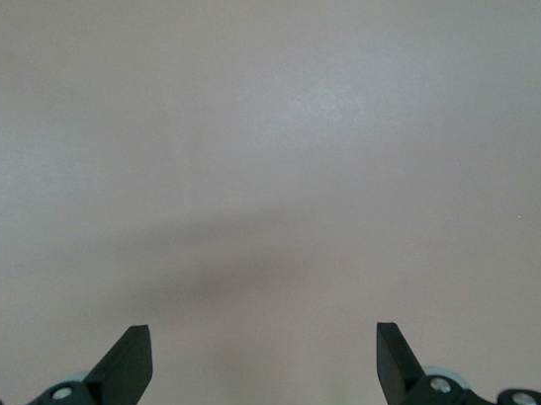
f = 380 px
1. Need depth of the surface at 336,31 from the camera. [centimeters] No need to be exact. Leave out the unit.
61
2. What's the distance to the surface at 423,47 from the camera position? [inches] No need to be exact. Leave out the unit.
24
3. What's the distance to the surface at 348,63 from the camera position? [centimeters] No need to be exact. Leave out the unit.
62
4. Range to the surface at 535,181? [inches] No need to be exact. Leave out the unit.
25
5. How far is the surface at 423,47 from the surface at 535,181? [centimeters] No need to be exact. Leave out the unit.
30
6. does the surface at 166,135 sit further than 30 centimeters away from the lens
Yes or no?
Yes.
